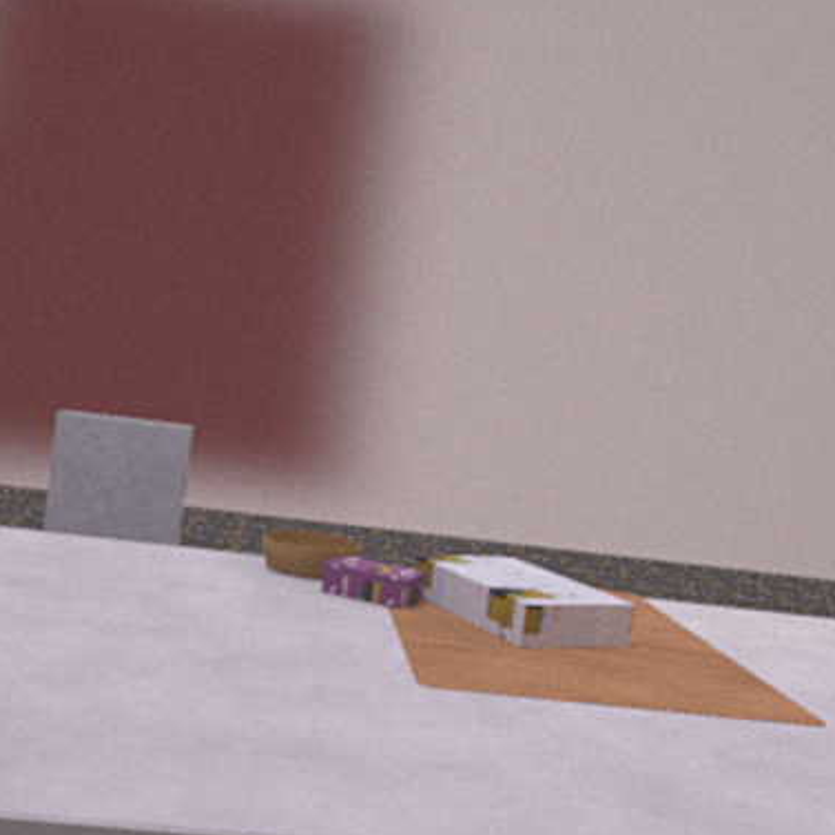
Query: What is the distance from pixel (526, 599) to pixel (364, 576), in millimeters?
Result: 150 millimeters.
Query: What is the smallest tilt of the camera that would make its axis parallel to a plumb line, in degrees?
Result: 88°.
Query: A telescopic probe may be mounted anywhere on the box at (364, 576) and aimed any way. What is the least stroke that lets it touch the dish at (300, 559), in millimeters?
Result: 10 millimeters.
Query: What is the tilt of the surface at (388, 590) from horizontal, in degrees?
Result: 89°.
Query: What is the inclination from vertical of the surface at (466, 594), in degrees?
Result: 0°.
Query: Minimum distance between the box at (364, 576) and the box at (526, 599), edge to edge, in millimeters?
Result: 7 millimeters.
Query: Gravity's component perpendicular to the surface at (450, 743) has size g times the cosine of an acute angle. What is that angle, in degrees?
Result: 0°.
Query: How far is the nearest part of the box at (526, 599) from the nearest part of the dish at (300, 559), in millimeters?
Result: 58 millimeters.
